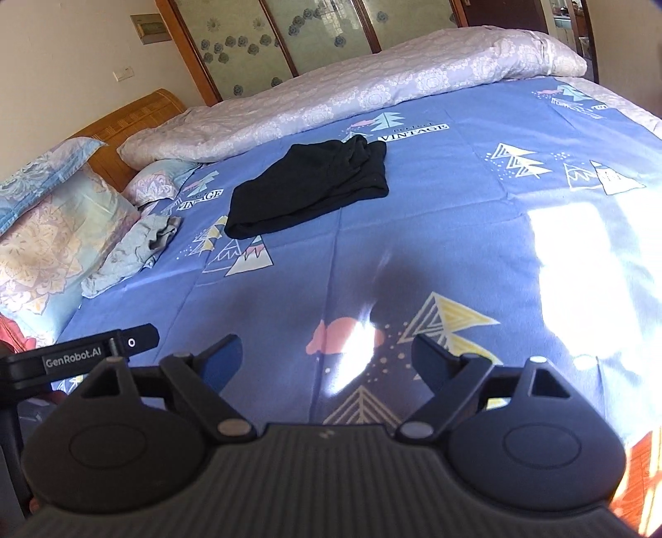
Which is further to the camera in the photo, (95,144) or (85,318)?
(95,144)

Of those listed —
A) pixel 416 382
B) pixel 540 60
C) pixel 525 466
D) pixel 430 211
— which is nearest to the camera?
pixel 525 466

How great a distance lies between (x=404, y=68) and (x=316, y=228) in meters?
0.762

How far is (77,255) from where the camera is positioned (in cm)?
64.6

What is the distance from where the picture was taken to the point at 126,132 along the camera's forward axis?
123.5 centimetres

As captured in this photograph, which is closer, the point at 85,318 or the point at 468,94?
the point at 85,318

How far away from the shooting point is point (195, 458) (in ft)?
0.149

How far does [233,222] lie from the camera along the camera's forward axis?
0.516 meters

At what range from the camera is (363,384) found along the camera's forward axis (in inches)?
9.47

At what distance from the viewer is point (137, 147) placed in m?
1.133

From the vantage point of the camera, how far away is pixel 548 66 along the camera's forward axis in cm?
63.4

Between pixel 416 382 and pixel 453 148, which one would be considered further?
pixel 453 148

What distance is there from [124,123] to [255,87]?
1.149m

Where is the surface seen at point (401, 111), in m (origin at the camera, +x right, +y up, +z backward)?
(0.214, 0.428, -0.761)

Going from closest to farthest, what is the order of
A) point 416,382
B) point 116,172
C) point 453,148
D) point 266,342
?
1. point 416,382
2. point 266,342
3. point 453,148
4. point 116,172

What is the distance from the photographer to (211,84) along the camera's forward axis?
202.5cm

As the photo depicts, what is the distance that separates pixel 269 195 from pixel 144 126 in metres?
1.369

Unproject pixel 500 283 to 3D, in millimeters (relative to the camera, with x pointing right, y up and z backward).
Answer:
(171, -16, -266)

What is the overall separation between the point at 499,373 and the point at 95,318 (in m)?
0.716

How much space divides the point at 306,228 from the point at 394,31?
2.054m

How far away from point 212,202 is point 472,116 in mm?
670

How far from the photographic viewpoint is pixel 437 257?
32.6 cm

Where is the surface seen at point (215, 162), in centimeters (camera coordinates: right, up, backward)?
(-41.6, 40.1, -108.5)
